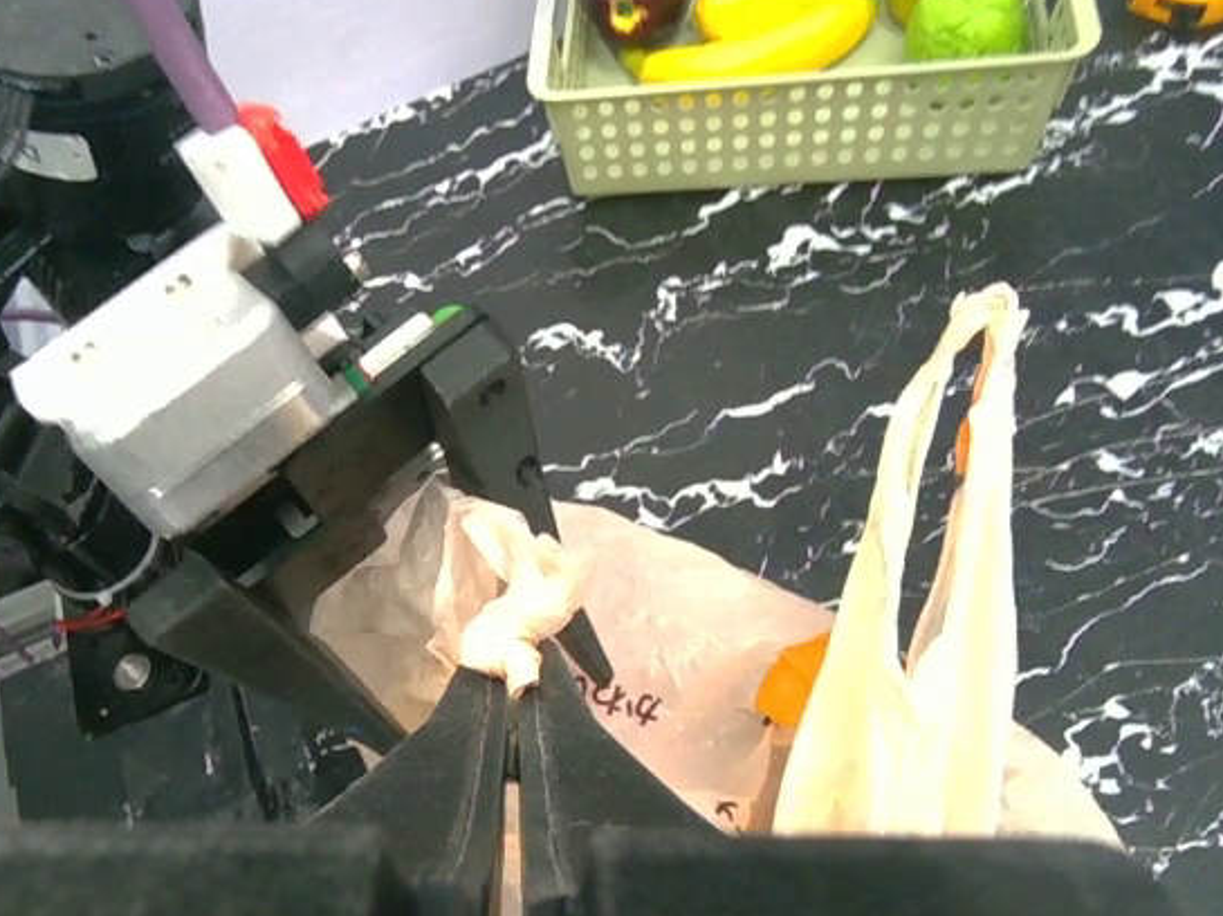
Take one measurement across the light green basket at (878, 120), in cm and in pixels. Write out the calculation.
Real size ≈ 28.3 cm
Edges: (530, 90), (1064, 90)
Apparent size = 1064 − 530 = 534 px
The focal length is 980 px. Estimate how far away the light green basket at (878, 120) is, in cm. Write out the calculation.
Depth = focal length × real size / apparent size = 980 × 28.3 / 534 = 51.9 cm
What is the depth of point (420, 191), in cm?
64.4
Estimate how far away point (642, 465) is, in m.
0.515
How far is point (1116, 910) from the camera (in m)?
0.033
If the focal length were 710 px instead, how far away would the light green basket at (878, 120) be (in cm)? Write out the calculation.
Depth = focal length × real size / apparent size = 710 × 28.3 / 534 = 37.6 cm
